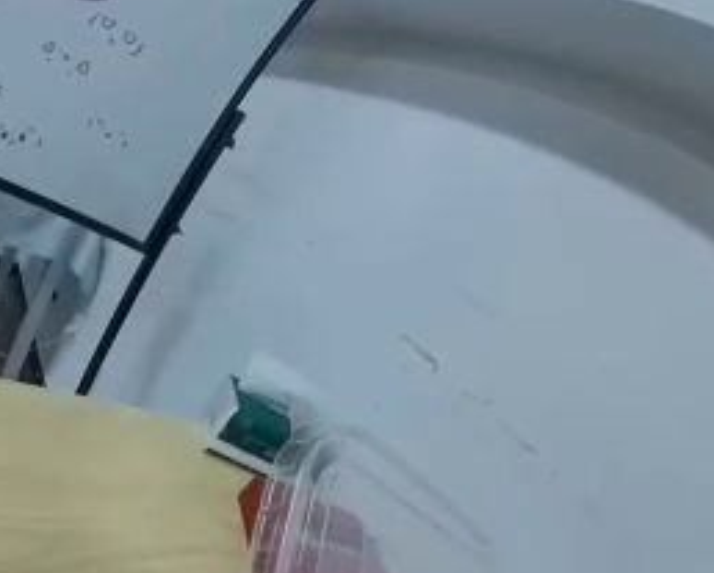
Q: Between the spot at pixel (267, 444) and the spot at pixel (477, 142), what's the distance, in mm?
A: 548 mm
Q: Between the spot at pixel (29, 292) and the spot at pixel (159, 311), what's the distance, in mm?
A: 1432 mm
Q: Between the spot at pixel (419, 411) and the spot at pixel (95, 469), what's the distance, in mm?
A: 407 mm
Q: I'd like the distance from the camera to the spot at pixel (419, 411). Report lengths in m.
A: 0.548 m
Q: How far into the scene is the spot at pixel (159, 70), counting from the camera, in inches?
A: 26.0 in
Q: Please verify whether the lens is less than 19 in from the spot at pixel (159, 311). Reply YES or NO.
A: NO
